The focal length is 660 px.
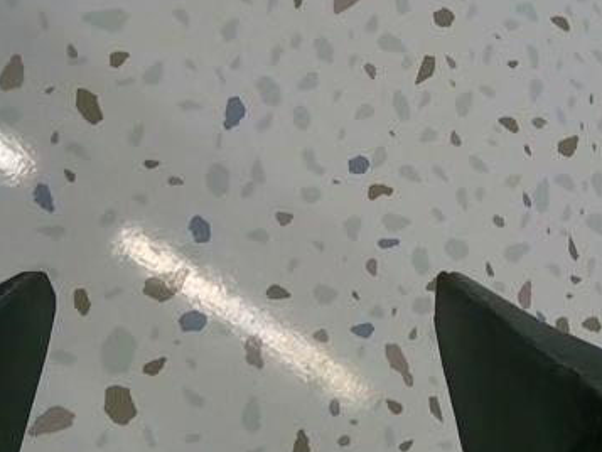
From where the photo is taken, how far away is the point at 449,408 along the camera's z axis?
435mm

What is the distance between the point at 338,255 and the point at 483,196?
0.406 feet

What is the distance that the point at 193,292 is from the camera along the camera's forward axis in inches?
14.55

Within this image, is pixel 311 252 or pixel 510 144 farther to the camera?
pixel 510 144

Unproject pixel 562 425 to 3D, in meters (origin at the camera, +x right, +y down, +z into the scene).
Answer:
(0.034, 0.026, 0.088)

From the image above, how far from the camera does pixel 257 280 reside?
15.22 inches

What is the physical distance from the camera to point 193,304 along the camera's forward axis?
0.369 meters

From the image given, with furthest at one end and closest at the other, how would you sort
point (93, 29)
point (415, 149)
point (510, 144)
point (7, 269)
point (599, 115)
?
1. point (599, 115)
2. point (510, 144)
3. point (415, 149)
4. point (93, 29)
5. point (7, 269)

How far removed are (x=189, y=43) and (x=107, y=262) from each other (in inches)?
5.40

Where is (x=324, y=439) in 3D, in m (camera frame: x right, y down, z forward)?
(0.013, 0.124, 0.395)

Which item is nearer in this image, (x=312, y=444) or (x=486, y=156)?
(x=312, y=444)

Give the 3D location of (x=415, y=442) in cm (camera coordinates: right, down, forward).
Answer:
(7.1, 13.4, 42.2)

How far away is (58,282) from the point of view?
0.339 metres

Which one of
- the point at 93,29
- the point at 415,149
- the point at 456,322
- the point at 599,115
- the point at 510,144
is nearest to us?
the point at 456,322

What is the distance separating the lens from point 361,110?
429 millimetres

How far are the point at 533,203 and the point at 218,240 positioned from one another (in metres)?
0.242

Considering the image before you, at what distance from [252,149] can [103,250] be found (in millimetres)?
106

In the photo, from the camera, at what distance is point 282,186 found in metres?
0.399

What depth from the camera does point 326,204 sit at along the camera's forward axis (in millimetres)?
411

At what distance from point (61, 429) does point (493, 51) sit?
1.250 ft

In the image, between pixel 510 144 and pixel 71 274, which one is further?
pixel 510 144

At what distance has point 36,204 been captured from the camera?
13.30 inches

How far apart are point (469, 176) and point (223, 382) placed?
22.0 cm
